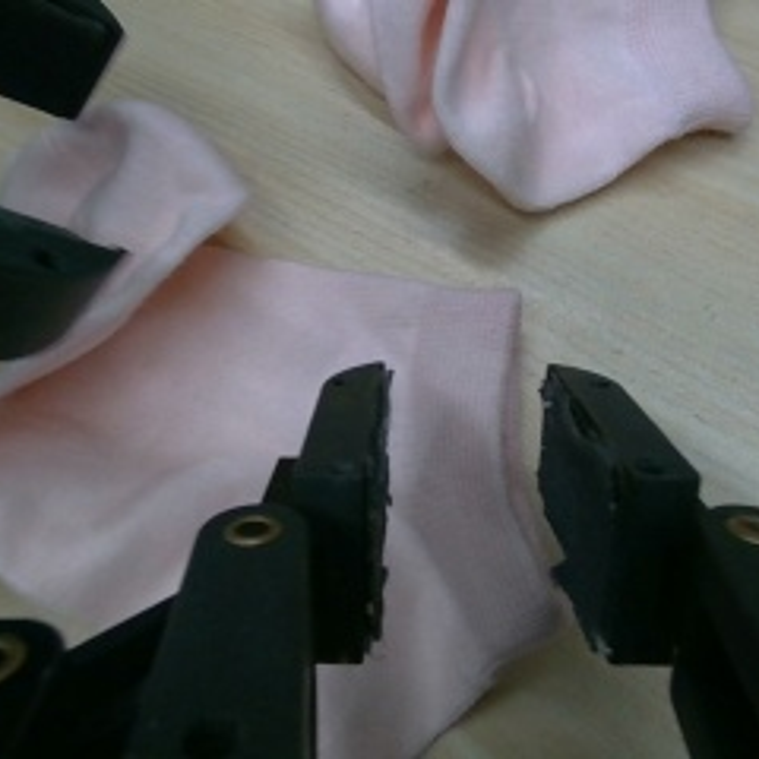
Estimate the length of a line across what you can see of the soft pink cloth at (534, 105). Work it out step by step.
True span ≈ 7.1 cm
Edges: (390, 105), (751, 105)
Apparent span = 751 − 390 = 361 px
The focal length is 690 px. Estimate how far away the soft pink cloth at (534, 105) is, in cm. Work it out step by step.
Distance = focal length × true span / apparent span = 690 × 7.1 / 361 = 13.6 cm
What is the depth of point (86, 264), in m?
0.120
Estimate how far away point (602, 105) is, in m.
0.139
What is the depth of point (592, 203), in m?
0.141
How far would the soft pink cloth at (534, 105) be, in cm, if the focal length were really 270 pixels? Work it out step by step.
Distance = focal length × true span / apparent span = 270 × 7.1 / 361 = 5.3 cm
